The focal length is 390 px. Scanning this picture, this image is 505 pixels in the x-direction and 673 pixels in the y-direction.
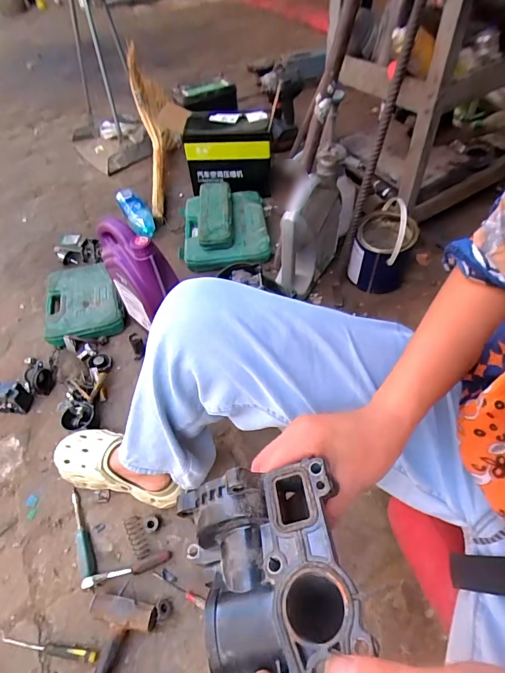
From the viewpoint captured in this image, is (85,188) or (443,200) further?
(85,188)

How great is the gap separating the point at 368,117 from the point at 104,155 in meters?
1.067

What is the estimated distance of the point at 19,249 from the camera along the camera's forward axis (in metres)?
1.196

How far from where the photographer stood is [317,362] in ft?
1.323

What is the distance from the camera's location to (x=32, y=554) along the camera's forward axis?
26.80 inches

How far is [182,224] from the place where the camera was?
1236 millimetres

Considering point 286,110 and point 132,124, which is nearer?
point 286,110

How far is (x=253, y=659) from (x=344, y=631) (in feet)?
0.205

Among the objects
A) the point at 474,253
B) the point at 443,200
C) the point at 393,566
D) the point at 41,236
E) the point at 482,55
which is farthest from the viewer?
the point at 41,236

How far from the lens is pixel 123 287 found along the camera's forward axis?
2.833 feet

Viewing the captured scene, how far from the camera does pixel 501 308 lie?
33.5 centimetres

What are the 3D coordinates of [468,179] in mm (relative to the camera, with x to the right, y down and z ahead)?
(581, -423, 1051)

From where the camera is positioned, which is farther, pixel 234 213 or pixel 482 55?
pixel 234 213

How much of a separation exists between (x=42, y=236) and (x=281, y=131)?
90.0cm

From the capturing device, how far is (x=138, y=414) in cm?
56.8

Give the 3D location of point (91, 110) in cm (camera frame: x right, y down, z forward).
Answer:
(-67.8, -95.2, 163.9)

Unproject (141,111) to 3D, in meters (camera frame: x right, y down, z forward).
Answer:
(-0.395, -0.800, 1.385)

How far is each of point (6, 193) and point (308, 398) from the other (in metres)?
1.448

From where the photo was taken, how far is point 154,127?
4.555ft

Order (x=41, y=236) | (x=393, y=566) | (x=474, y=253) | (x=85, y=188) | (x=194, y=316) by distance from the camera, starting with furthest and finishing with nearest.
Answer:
1. (x=85, y=188)
2. (x=41, y=236)
3. (x=393, y=566)
4. (x=194, y=316)
5. (x=474, y=253)

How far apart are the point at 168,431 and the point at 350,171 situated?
850 millimetres

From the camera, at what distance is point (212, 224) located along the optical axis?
1071mm

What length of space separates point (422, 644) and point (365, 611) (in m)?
0.087
